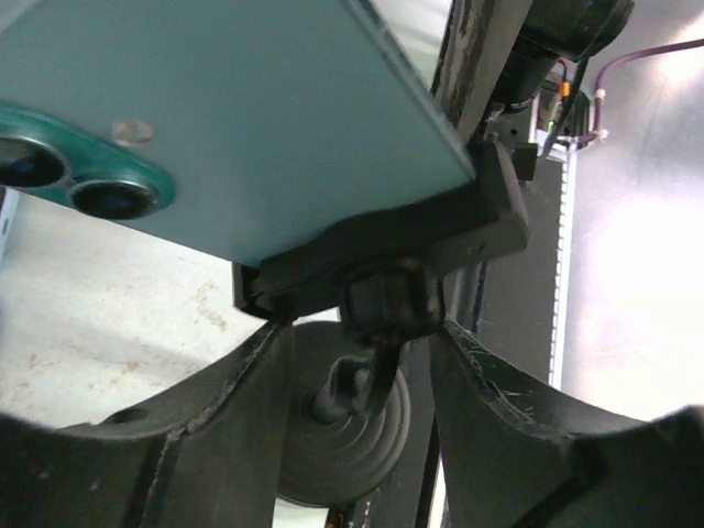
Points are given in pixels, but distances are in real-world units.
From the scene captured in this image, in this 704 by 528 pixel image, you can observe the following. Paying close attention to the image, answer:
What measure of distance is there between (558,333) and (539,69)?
206 millimetres

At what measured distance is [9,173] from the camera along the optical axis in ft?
0.252

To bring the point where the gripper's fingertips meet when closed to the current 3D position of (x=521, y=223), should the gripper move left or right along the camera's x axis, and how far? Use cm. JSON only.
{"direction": "right", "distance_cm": 3.8}

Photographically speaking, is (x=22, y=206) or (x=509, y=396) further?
(x=22, y=206)

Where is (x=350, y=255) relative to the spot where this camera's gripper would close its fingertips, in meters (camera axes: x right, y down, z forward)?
(-0.002, -0.020, -0.036)

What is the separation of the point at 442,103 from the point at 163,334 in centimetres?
25.7

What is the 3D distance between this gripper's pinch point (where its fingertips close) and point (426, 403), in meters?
0.190

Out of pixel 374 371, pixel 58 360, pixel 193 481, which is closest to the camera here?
pixel 193 481

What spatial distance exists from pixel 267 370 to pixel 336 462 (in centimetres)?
20.5

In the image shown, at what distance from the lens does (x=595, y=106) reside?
1.444 ft

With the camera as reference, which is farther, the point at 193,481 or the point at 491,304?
the point at 491,304

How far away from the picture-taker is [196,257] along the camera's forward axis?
0.328 m

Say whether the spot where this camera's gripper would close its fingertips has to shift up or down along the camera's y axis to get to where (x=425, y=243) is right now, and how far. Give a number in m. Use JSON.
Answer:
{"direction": "up", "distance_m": 0.023}

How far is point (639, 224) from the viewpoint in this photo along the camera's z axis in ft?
1.320

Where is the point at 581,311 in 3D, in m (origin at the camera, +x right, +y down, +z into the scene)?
(0.178, 0.037, 0.361)

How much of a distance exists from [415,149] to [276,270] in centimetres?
5.0

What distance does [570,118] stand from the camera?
0.433 metres

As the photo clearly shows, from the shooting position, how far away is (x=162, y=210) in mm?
100

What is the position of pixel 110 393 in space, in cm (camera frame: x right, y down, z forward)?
(-14.6, 7.8, 28.8)

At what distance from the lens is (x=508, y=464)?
0.063 meters

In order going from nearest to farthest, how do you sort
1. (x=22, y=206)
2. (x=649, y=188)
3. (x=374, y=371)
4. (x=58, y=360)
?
1. (x=374, y=371)
2. (x=58, y=360)
3. (x=22, y=206)
4. (x=649, y=188)

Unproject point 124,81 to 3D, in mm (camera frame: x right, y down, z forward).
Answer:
(-34, -27, 70)

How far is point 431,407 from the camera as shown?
316 millimetres

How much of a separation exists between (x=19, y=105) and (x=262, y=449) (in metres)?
0.077

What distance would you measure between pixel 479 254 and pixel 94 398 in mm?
264

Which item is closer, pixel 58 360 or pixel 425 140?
pixel 425 140

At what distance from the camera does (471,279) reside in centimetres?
35.4
